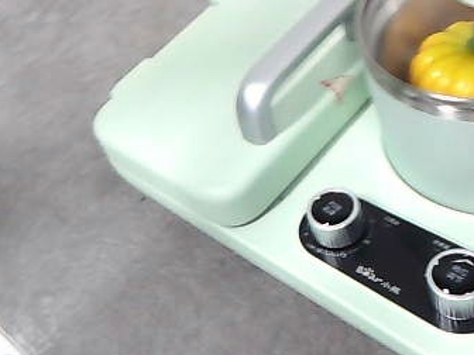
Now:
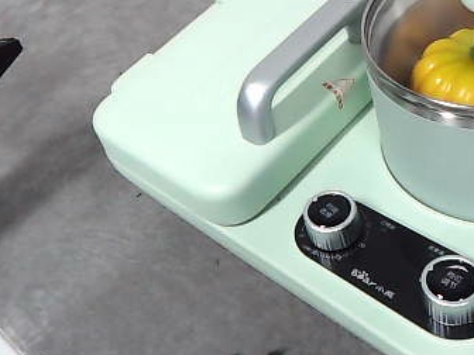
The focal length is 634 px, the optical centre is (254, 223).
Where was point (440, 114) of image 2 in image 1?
[440, 108]
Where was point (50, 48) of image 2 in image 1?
[49, 56]
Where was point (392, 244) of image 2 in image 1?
[397, 239]
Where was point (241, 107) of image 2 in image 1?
[241, 108]
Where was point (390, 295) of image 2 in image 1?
[396, 291]
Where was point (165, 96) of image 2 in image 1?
[165, 100]
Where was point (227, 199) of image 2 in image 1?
[230, 200]
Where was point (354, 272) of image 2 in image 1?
[360, 269]
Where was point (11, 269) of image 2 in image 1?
[18, 278]
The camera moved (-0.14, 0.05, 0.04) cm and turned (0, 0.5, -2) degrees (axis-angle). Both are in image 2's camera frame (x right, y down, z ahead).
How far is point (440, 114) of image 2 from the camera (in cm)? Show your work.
Same point in image 1: (440, 108)
Lens distortion: small
Corrected for the turn = (440, 108) rotated by (0, -0.5, 2) degrees = (438, 115)
Disparity in x = 438 - 440 = -2 px, too small to triangulate
Depth by eye ~ 32.1 cm
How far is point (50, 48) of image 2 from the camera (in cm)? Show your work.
Same point in image 1: (49, 56)
Lens distortion: small
Corrected for the turn = (49, 56) rotated by (0, -0.5, 2) degrees = (49, 48)
Disparity in x = 49 - 50 = -1 px, too small to triangulate
Depth by eye ~ 72.1 cm
